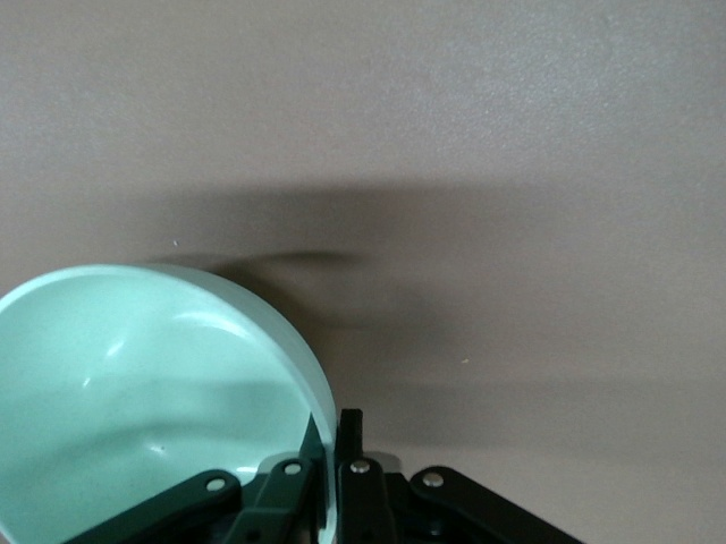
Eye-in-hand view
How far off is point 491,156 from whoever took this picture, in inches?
Maybe 5.8in.

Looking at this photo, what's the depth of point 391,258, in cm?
Around 16.2cm.

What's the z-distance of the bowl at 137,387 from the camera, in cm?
About 18.0cm.

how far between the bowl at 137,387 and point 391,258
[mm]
It's about 117mm.

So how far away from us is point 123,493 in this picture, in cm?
That's 17.4cm.

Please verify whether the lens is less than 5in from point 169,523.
yes

